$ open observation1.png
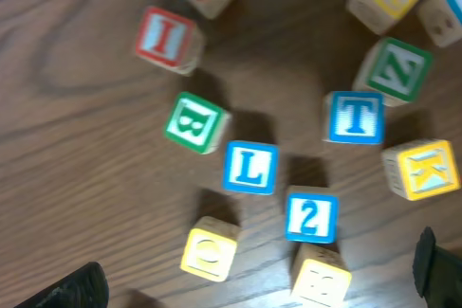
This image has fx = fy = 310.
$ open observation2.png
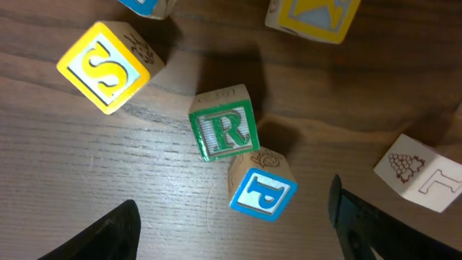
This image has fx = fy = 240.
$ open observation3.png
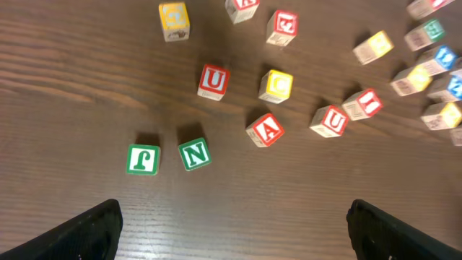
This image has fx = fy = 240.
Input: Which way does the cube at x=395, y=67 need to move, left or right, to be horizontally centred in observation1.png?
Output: left
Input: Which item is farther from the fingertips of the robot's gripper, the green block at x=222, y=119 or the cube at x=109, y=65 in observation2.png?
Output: the cube
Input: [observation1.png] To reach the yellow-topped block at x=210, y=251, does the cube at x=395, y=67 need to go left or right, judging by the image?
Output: left
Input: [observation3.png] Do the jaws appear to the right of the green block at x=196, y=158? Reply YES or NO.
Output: YES
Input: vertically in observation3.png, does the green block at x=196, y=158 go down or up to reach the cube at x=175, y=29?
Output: up
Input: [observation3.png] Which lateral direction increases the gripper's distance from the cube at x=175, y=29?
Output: right
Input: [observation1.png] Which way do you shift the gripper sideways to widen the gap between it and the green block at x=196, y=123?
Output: right
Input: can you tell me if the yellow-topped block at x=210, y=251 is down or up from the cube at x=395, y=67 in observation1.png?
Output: down
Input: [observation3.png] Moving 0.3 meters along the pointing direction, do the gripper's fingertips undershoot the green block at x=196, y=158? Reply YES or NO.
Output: NO
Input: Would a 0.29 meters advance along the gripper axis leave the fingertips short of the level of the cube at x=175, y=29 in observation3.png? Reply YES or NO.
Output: NO
